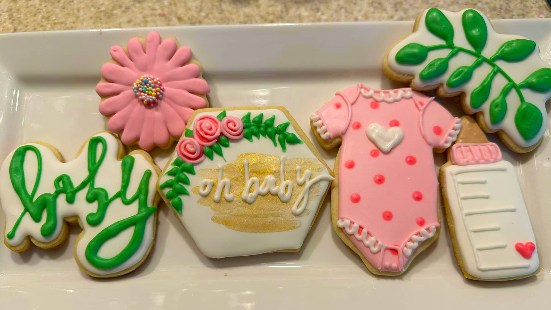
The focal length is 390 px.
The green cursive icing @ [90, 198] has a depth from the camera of 20.5cm.
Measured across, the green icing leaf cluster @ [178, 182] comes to 1.6cm.
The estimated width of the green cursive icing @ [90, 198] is 7.7cm.
